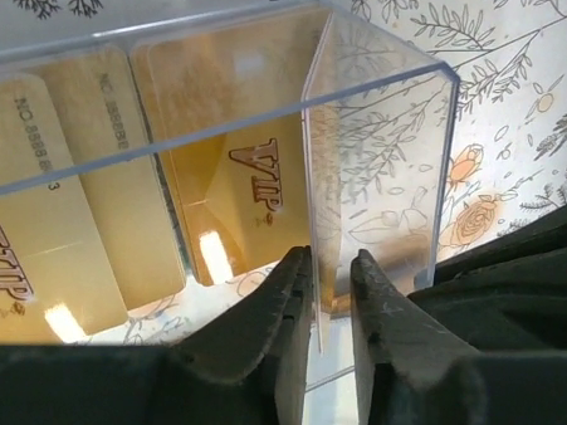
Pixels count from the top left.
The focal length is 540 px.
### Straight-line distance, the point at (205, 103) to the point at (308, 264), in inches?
~1.9 in

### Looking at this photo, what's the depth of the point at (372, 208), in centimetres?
~22.1 cm

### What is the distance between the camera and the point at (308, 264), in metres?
~0.136 m

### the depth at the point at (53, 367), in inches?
~1.4 in

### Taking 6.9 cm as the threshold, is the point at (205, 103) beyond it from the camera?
Yes

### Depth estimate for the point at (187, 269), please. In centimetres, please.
~18.8 cm

